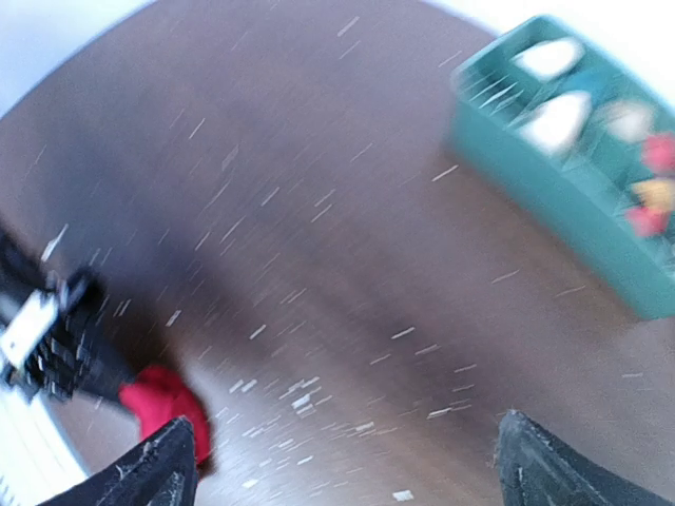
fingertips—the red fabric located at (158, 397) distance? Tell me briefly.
Approximately 18.9 centimeters.
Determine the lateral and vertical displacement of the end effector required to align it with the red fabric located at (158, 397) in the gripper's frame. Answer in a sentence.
It's 13.2 centimeters to the left and 9.6 centimeters down.
